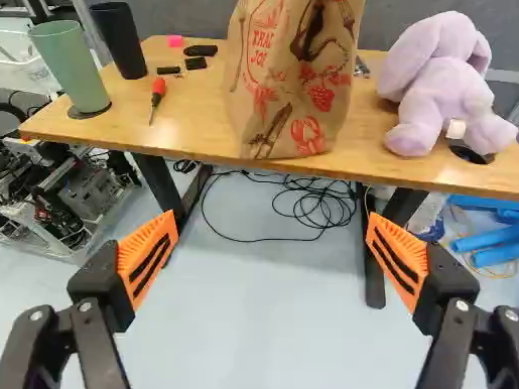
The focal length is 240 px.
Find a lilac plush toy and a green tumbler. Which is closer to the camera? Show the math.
Lilac plush toy: pixel (443, 84), depth ≈ 42.7 cm
Green tumbler: pixel (72, 65), depth ≈ 47.2 cm
Depths: 42.7 < 47.2
Answer: lilac plush toy
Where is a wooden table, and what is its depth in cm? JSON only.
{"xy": [191, 143], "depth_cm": 48.0}
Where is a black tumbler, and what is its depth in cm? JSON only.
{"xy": [120, 39], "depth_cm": 59.4}
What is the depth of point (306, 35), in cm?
32.1
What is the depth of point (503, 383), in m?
0.085
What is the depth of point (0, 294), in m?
0.887
